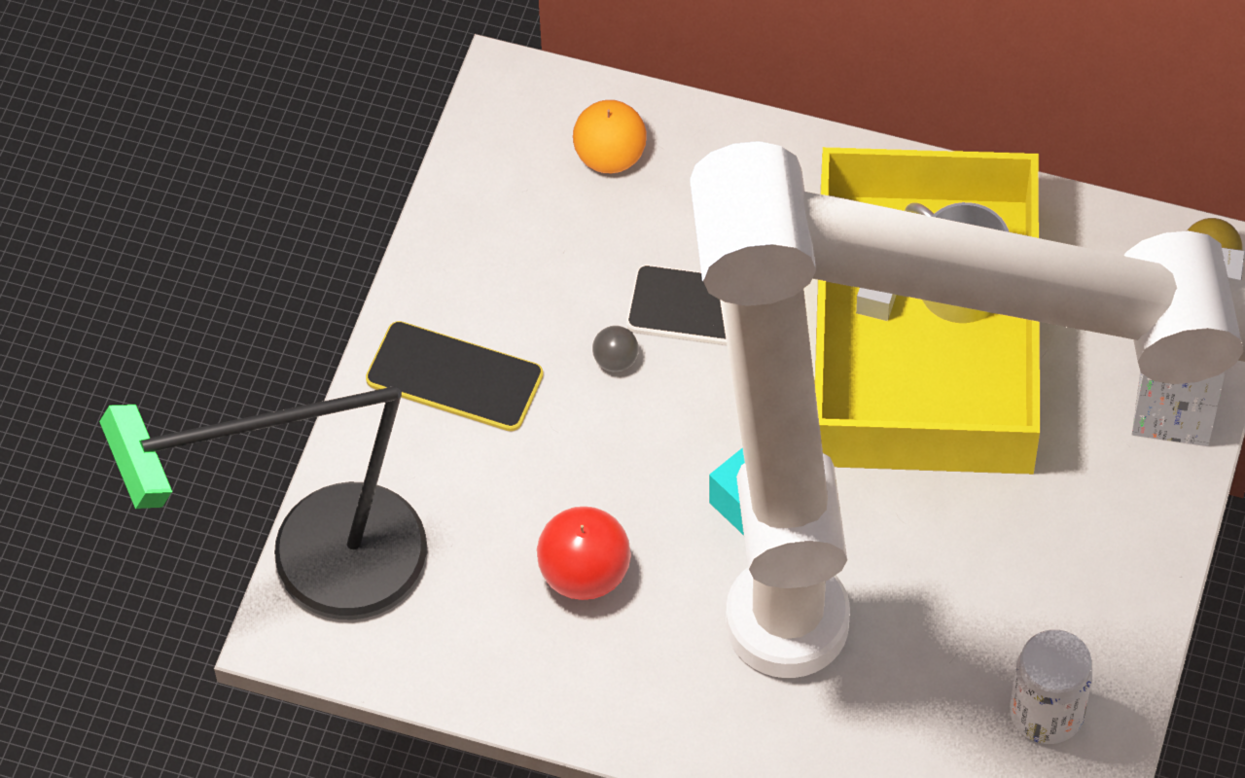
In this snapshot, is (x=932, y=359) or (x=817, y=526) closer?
(x=817, y=526)

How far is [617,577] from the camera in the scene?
3.28m

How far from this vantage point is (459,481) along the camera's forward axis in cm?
338.0

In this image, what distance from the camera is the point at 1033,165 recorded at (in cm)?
345.6

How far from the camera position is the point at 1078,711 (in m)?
3.19

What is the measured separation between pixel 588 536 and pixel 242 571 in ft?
3.69

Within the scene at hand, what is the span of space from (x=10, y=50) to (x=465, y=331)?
1.43 m

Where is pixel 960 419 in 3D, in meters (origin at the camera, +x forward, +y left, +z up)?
(3.400, -0.308, -0.028)

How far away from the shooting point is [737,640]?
325.7 cm

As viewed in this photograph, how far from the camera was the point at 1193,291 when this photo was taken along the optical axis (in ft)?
9.45

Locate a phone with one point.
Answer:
(455, 375)

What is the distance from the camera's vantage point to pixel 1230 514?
4.32 m

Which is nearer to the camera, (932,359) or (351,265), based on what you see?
(932,359)

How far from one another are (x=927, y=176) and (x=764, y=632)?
0.50 m

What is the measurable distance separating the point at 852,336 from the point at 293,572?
563 millimetres

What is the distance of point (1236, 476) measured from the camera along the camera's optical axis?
4.29m

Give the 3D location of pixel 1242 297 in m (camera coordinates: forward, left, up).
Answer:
(2.911, -0.484, 0.072)

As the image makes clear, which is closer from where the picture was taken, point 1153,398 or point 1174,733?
point 1153,398
